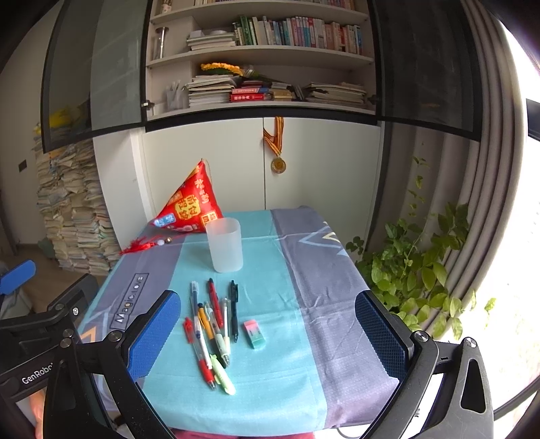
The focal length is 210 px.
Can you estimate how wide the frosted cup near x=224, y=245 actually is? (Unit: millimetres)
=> About 66 mm
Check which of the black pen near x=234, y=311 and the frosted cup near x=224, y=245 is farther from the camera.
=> The frosted cup
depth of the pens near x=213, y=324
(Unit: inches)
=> About 11.8 in
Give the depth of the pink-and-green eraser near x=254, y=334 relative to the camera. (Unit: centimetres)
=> About 28.6 cm
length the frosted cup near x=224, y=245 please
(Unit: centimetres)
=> About 11.7 cm
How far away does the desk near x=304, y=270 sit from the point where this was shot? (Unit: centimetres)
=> About 43.1 cm
